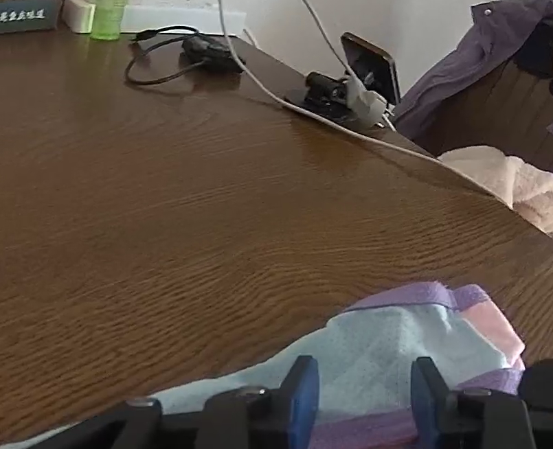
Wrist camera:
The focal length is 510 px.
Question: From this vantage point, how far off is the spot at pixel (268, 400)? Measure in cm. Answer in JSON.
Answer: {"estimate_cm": 10.2}

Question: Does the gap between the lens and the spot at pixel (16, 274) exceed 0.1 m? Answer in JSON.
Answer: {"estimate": true}

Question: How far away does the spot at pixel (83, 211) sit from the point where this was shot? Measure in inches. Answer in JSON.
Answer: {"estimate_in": 9.5}

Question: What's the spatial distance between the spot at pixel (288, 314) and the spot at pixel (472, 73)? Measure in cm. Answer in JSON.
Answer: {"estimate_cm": 68.1}

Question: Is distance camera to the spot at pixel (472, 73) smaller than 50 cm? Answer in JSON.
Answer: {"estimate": false}

